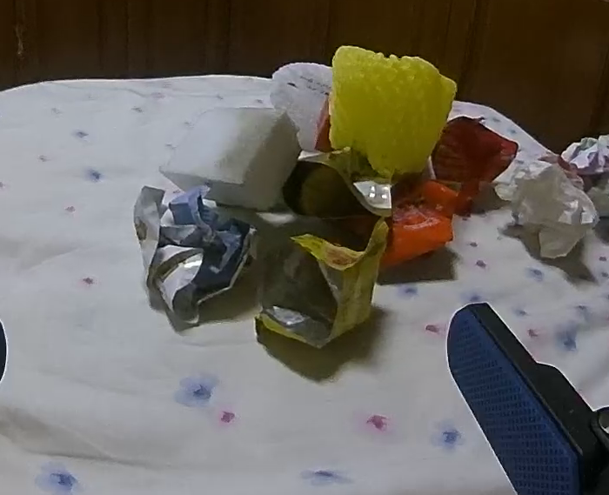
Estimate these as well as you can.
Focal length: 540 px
**Locate a crumpled silver wrapper and estimate the distance from the camera (metres). Format: JSON**
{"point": [195, 250], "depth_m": 0.254}

**Does the camera see the white foam block at pixel (237,154) at a greater distance than the surface at (566,229)? Format: JSON**
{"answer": false}

**Point to the table. Format: JSON**
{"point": [41, 419]}

**What depth does the camera see the orange wrapper at pixel (415,219) at? Measure in metres. Format: JSON**
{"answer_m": 0.309}

**Let me know the depth of the surface at (10,69). Measure in metres. Format: JSON**
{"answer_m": 1.319}

